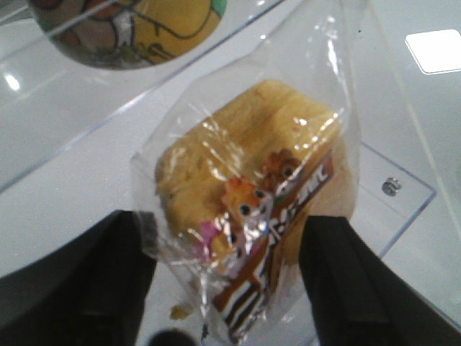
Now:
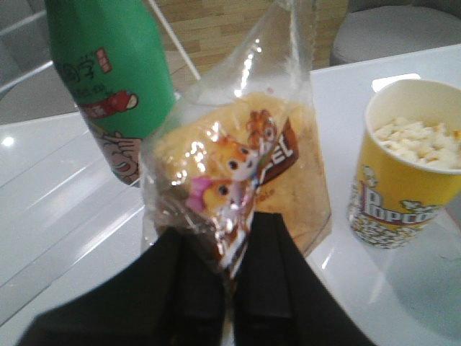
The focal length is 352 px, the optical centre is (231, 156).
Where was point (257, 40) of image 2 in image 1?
moved
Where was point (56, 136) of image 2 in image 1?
[31, 46]
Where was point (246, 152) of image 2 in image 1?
moved
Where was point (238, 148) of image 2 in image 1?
moved
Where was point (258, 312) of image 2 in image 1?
on the gripper
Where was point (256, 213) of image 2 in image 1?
on the gripper
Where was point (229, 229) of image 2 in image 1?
moved
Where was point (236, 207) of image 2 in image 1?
moved
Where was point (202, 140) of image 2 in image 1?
moved
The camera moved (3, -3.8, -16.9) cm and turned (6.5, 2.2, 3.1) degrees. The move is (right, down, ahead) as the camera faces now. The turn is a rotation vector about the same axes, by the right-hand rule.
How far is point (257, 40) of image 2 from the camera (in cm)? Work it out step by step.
Match in image 1: it moved, so can't triangulate
Estimated depth ≈ 13.7 cm
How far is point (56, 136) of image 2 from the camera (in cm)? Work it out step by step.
Match in image 1: (31, 46)
Lens distortion: small
With the camera's turn undone = (31, 46) rotated by (-6.5, -2.2, -3.1) degrees = (14, 98)
Shift in x = 14 - 56 = -42 px
Pixels from centre = 14 - 231 = -217 px
Depth = (focal length · move right - pixels from centre · move ahead) / shift = (352 · 3 - (-217) · (-16.9)) / (-42) = (1056 - 3667.3) / (-42) = -2611.3 / (-42) = 62.2 cm
